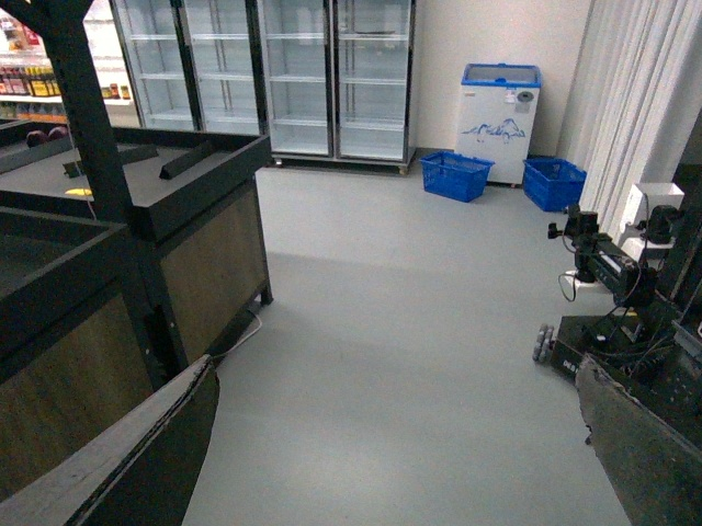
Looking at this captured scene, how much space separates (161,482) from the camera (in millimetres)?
77

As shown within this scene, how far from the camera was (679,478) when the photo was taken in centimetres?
7.2

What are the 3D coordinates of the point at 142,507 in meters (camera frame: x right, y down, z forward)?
(-0.035, 0.040, 0.072)

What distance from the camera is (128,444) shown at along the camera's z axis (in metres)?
0.07

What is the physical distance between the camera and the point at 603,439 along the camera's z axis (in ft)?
0.29

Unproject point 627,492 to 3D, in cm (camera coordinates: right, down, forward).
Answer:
(5.3, 4.3, 8.3)

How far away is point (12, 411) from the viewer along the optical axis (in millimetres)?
737

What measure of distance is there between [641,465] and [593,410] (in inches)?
0.56

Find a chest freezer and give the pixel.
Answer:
(499,104)

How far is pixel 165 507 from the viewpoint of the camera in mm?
79

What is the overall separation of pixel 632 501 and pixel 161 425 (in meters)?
0.09

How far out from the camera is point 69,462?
0.222ft

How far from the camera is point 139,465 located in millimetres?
71
